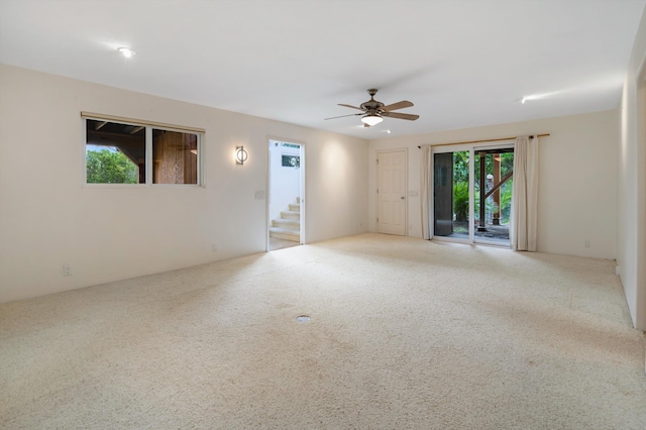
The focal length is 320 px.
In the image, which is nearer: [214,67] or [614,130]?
[214,67]

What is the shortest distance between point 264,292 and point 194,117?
3055mm

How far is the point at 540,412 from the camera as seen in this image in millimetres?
1753

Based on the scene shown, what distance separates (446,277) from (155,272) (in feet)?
13.6

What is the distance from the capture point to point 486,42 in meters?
3.01

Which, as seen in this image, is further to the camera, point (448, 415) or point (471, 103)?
point (471, 103)

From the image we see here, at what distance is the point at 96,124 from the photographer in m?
4.19

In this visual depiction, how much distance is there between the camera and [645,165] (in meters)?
2.62

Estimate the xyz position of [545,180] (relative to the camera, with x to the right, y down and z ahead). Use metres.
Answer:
(4.21, -0.66, 6.05)

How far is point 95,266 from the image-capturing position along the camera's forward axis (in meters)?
4.10

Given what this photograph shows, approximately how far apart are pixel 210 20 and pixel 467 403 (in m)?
3.29

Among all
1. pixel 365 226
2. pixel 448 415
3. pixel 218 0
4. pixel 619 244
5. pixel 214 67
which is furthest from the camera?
pixel 365 226

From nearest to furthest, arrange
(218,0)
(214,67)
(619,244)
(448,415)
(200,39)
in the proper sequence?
(448,415) → (218,0) → (200,39) → (214,67) → (619,244)

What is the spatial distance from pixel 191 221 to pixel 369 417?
13.7 ft

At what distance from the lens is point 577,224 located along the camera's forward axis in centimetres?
575

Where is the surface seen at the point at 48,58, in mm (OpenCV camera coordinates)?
(-2826, -1619, 3299)

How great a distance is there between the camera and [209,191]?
5277 mm

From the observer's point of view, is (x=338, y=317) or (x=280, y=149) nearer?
(x=338, y=317)

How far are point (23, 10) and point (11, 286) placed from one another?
281 centimetres

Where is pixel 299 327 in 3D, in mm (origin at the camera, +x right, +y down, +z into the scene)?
(-211, 1000, 2842)

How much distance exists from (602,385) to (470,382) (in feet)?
2.63

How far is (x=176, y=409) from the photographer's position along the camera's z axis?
1.79 meters

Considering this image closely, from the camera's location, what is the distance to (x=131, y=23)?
2652 mm
